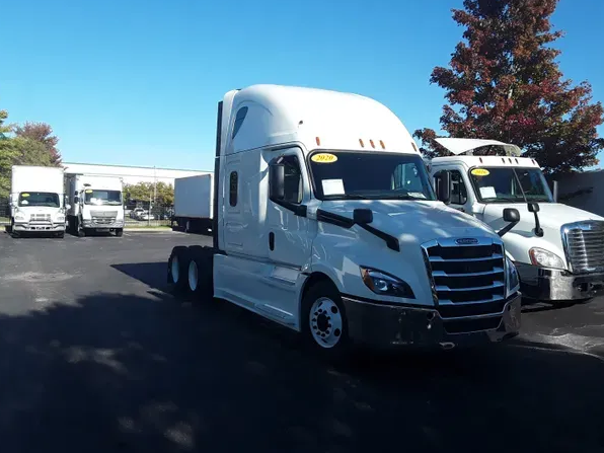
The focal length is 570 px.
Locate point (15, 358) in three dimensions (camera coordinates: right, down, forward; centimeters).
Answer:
(-319, 147, 626)

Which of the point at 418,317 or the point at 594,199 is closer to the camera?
the point at 418,317

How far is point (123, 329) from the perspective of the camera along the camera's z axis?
7786 mm

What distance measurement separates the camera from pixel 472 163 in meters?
10.3

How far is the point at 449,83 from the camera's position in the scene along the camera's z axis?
57.5ft

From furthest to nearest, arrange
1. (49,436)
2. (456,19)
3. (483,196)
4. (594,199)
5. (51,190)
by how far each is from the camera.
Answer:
(51,190) → (456,19) → (594,199) → (483,196) → (49,436)

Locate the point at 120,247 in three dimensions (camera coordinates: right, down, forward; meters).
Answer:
(-7.16, 0.84, 22.25)

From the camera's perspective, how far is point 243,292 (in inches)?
321

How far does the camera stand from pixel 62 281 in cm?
1250

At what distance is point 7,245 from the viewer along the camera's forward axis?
2204 cm

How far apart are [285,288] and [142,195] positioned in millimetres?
55715

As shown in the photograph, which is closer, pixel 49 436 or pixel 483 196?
pixel 49 436

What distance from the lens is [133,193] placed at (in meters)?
59.9

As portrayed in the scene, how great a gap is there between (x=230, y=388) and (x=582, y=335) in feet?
17.3

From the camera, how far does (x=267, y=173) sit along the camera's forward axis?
7518 mm

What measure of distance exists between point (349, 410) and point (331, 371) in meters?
1.13

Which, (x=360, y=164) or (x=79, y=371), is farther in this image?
(x=360, y=164)

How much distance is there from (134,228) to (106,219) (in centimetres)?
1069

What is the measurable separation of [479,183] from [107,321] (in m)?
6.66

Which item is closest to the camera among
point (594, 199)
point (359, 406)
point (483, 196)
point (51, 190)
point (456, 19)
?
point (359, 406)

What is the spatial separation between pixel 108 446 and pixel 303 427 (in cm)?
150

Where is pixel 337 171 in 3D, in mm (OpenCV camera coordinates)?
(431, -655, 6826)

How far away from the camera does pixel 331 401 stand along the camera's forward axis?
5.16 meters
